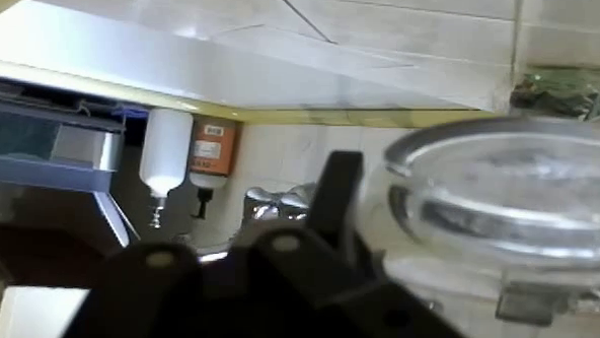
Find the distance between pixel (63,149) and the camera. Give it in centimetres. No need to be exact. Roughly 132cm.
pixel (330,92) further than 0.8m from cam yes
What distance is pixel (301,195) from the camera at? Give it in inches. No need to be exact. It's roughly 41in from the lens.
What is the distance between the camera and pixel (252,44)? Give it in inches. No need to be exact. Maybe 20in.
